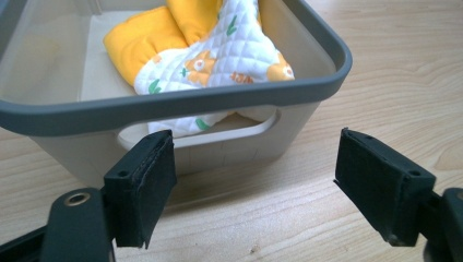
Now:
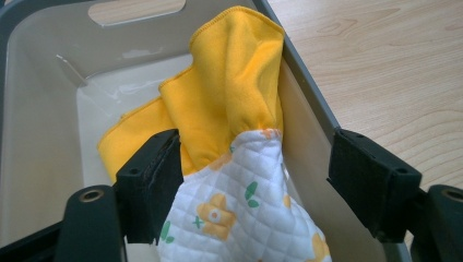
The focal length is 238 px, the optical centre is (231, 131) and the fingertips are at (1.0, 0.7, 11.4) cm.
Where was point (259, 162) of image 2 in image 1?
[239, 2]
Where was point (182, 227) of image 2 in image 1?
[170, 80]
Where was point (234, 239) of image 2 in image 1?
[214, 74]
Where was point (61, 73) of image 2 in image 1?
out of view
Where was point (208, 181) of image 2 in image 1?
[196, 49]
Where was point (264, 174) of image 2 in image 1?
[242, 8]
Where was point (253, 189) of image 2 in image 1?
[233, 22]
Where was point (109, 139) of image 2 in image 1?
[116, 31]
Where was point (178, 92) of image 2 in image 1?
out of view
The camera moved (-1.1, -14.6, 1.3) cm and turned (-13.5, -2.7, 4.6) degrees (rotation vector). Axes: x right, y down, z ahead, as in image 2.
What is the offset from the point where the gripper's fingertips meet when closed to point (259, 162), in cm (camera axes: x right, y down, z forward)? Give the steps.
Same point in image 1: (239, 2)
Lens distortion: small
With the camera's turn undone = (239, 2) rotated by (13.5, 2.7, -4.6) degrees = (238, -84)
Disparity in y = -84 - 162 = -246 px
Pixels from centre = -84 - 131 = -215 px
Depth = (focal length * move down - pixels from centre * move ahead) / disparity = (238 * (-14.6) - (-215) * 1.3) / (-246) = (-3474.8 - (-279.5)) / (-246) = -3195.3 / (-246) = 13.0 cm
Right of the camera = (x - centre x) * depth / focal length = (259 - 231) * 13.0 / 238 = 1.5 cm
Down from the camera = (y - centre y) * depth / focal length = (162 - 131) * 13.0 / 238 = 1.7 cm
From the fingertips = (right, down, depth) - fingertips = (1.5, 1.7, 13.0) - (1.0, 0.7, 11.4) = (0.5, 1.0, 1.6) cm
Between the fingers? maybe
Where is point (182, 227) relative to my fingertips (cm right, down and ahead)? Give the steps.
Same point in image 1: (170, 80)
Lens distortion: small
With the camera's turn undone = (170, 80) rotated by (13.5, 2.7, -4.6) degrees = (171, 23)
Disparity in y = 23 - 227 = -204 px
Pixels from centre = 23 - 131 = -108 px
Depth = (focal length * move down - pixels from centre * move ahead) / disparity = (238 * (-14.6) - (-108) * 1.3) / (-204) = (-3474.8 - (-140.4)) / (-204) = -3334.4 / (-204) = 16.3 cm
Right of the camera = (x - centre x) * depth / focal length = (182 - 231) * 16.3 / 238 = -3.4 cm
Down from the camera = (y - centre y) * depth / focal length = (227 - 131) * 16.3 / 238 = 6.6 cm
From the fingertips = (right, down, depth) - fingertips = (-3.4, 6.6, 16.3) - (1.0, 0.7, 11.4) = (-4.4, 5.9, 4.9) cm
Between the fingers? no
